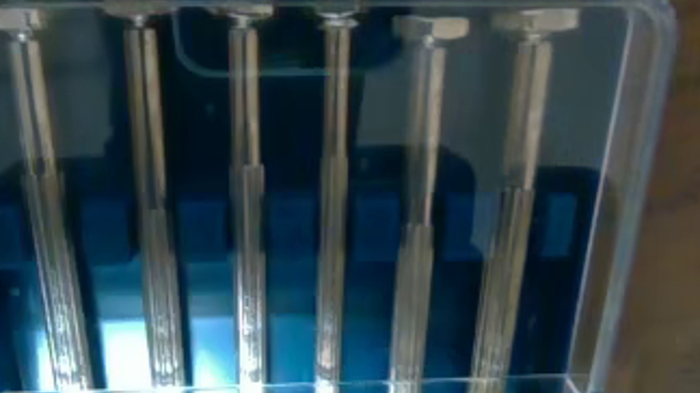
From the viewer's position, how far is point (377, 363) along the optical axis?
0.090 m

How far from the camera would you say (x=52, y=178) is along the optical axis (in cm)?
7.7

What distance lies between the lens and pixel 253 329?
85mm

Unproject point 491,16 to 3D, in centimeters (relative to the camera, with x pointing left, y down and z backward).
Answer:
(-1.5, -1.9, -8.0)

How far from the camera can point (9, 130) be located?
0.076 metres

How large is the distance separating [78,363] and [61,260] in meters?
0.014

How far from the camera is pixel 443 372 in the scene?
9.2cm

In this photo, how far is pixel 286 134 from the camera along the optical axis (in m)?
0.080

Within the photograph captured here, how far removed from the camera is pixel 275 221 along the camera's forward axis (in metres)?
0.082

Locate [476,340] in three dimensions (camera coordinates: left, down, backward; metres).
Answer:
(-0.016, 0.019, -0.092)

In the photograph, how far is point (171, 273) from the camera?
0.269ft

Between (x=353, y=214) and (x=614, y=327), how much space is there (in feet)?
0.134

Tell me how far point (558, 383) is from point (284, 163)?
0.161 feet

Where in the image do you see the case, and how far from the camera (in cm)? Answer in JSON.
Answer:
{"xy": [277, 251], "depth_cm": 8.3}
